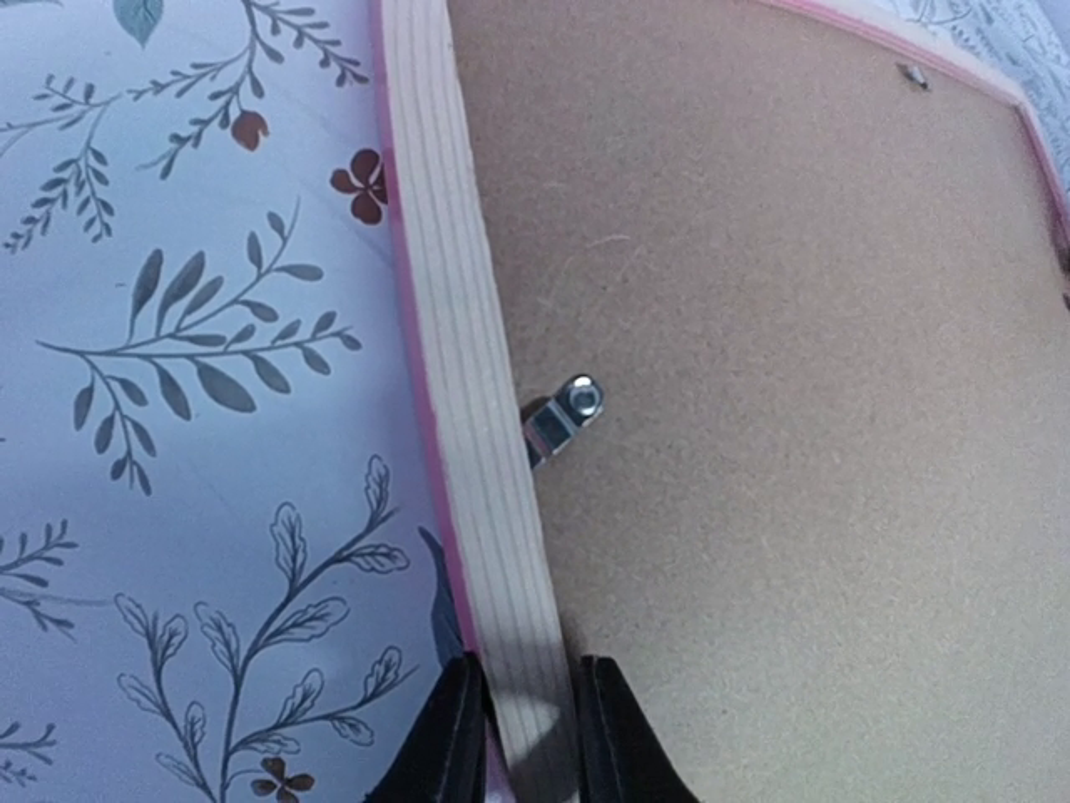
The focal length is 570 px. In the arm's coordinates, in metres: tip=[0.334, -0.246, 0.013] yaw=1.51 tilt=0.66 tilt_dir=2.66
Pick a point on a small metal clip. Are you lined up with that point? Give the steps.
Small metal clip: at (559, 417)
Where the gripper would land if it went straight down: (531, 682)
Offset right in the image ≈ 0.007 m
Offset up in the image ≈ 0.050 m
Image right, in the arm's axes = (cos(yaw), sin(yaw)) = (cos(1.51), sin(1.51)) = (0.061, 0.998)
Image up, in the arm's axes = (-sin(yaw), cos(yaw)) = (-0.998, 0.061)
Move = offset right × image right + offset up × image up = 0.007 × (0.061, 0.998) + 0.050 × (-0.998, 0.061) = (-0.049, 0.010) m
Target = tip + move = (0.334, -0.246) + (-0.049, 0.010) = (0.285, -0.236) m
Distance to move = √((-0.049)² + 0.010²) = 0.050 m
Lined up (within 0.02 m)? 0.050 ≥ 0.02, so no
